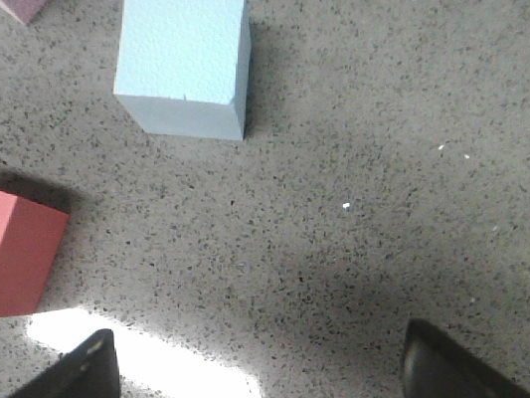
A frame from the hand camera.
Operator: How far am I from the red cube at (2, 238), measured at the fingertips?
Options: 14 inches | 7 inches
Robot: 7 inches
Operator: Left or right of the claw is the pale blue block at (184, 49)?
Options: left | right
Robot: left
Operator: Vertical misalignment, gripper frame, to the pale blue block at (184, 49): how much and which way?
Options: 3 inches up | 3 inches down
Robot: 3 inches up
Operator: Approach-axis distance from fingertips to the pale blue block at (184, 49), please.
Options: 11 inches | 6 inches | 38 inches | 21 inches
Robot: 6 inches
